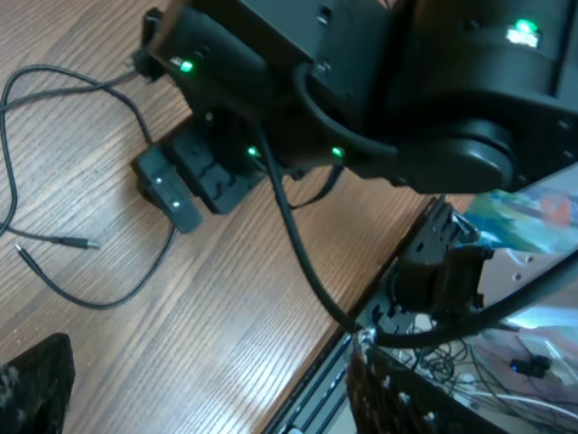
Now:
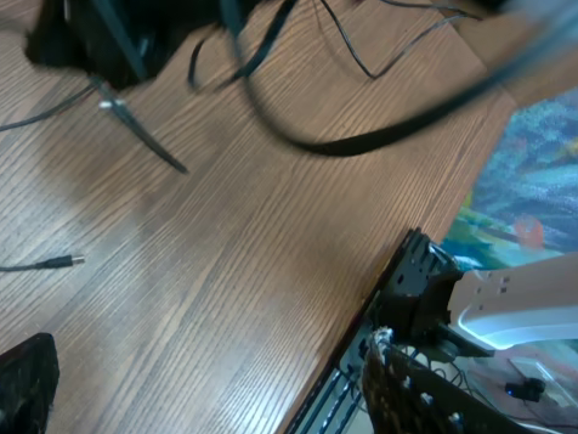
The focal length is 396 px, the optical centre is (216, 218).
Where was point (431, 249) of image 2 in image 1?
[454, 218]
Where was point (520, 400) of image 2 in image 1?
[524, 376]
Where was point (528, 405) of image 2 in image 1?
[532, 381]
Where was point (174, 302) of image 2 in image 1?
[188, 257]
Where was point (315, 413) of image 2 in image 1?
[323, 375]
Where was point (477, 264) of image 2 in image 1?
[496, 239]
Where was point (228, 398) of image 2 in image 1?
[239, 354]
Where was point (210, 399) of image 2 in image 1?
[220, 354]
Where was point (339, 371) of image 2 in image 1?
[350, 335]
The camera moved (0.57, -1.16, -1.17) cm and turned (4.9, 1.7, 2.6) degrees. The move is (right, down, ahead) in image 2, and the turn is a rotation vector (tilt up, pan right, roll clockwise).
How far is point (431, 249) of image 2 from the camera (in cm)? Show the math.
In image 1: (454, 218)
Lens distortion: small
Corrected for the turn = (454, 218) rotated by (-4.9, -1.7, -2.6) degrees = (439, 241)
Parallax in x = 439 - 431 = 8 px, too small to triangulate
Depth by eye: about 58.0 cm
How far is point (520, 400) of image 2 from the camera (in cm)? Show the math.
In image 1: (524, 376)
Lens distortion: small
Corrected for the turn = (524, 376) rotated by (-4.9, -1.7, -2.6) degrees = (524, 398)
Parallax in x = 524 - 520 = 4 px, too small to triangulate
Depth by eye: about 143.2 cm
